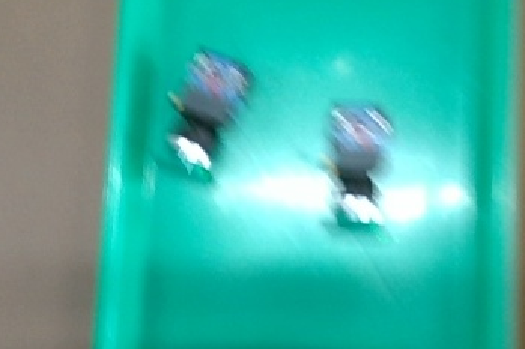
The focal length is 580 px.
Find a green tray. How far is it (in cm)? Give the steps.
Position in the image: (256, 318)
Edges: (106, 165), (515, 178)
Size in the image = √((515 - 106)² + (178 - 165)²) = 409 px
Physical size ≈ 25.3 cm
Distance = focal length · physical size / size in the image = 580 · 25.3 / 409 = 35.9 cm
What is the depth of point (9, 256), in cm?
38.4
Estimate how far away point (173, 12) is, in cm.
39.6
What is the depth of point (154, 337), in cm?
37.5
